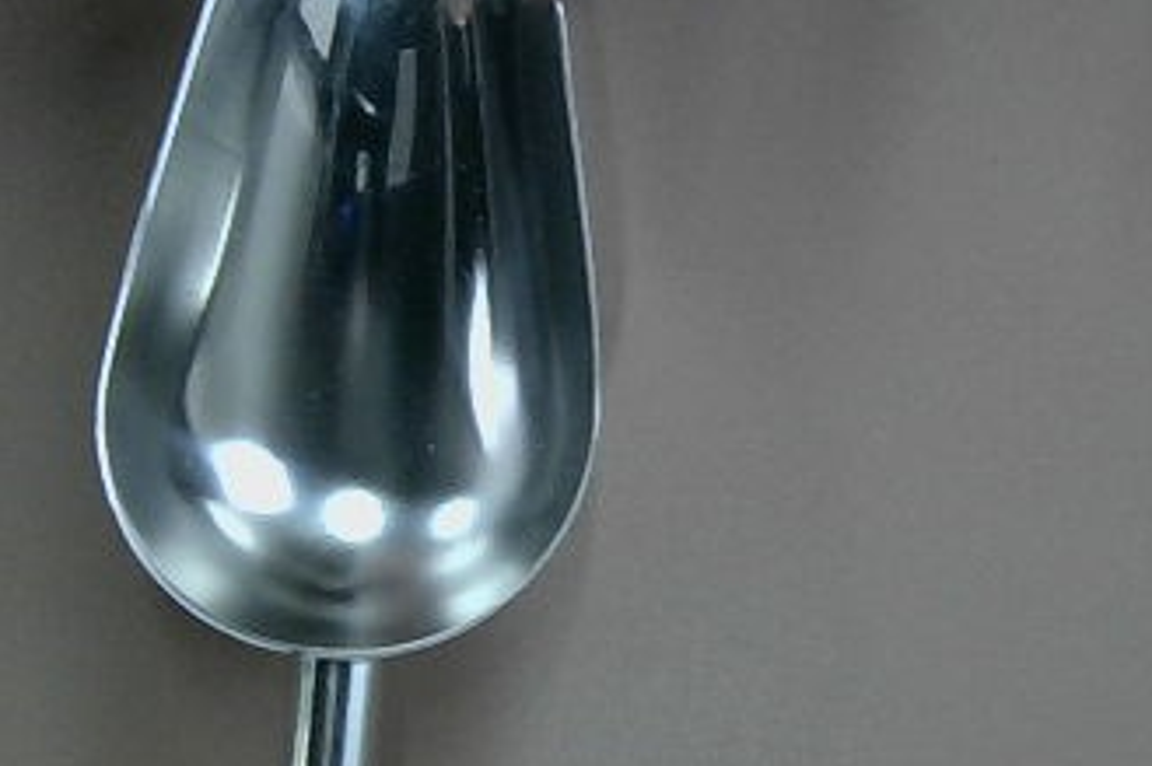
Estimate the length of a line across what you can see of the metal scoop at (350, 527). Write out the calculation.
Real size ≈ 8.6 cm
Edge pixels: (101, 465), (533, 573)
Size in pixels = √((533 − 101)² + (573 − 465)²) = 445 px
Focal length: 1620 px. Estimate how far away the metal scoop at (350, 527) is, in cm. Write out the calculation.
Distance from the camera = focal length × real size ÷ size in pixels = 1620 × 8.6 ÷ 445 = 31.3 cm
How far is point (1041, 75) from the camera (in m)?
0.351
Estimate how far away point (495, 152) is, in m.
0.330
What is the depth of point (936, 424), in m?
0.364
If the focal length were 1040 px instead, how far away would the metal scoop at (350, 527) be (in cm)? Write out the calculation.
Distance from the camera = focal length × real size ÷ size in pixels = 1040 × 8.6 ÷ 445 = 20.1 cm
